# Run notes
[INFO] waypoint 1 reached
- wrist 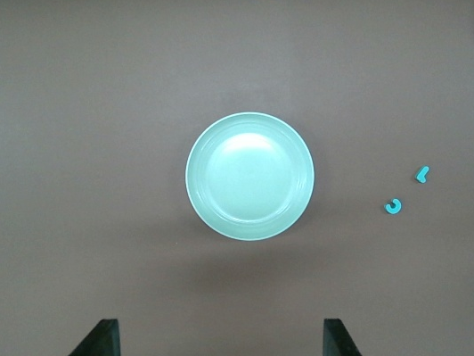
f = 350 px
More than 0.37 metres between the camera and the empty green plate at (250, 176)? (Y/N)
Y
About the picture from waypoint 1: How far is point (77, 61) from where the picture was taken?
0.54 metres
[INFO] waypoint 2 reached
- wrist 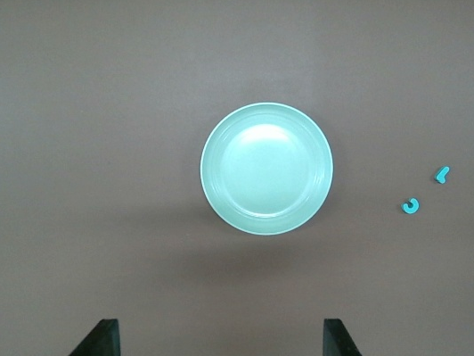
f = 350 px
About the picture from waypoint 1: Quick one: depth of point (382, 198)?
0.56 metres
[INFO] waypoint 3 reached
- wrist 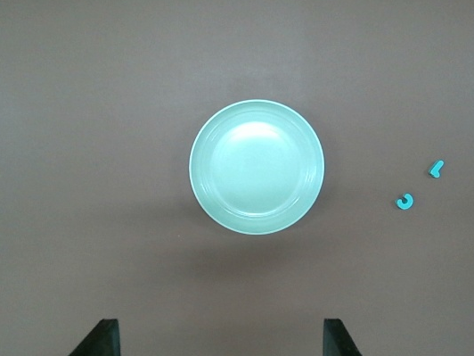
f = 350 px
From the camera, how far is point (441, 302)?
0.56 metres
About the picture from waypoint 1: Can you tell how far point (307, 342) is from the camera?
0.58 metres
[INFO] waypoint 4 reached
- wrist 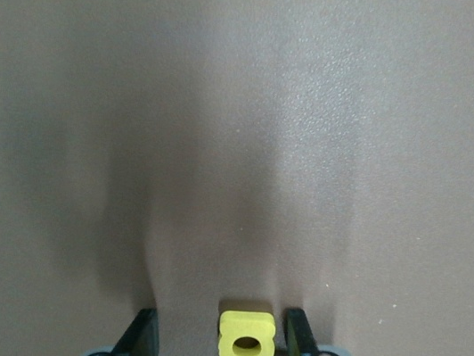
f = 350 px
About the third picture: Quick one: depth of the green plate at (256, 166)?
0.52 metres
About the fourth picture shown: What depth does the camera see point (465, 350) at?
0.15 metres
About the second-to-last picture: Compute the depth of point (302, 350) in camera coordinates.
0.56 metres
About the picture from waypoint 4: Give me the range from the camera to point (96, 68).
0.14 metres
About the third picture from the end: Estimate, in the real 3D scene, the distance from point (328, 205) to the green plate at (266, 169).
0.12 metres
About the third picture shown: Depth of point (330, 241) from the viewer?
0.54 metres
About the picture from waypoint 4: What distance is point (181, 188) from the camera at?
0.15 metres
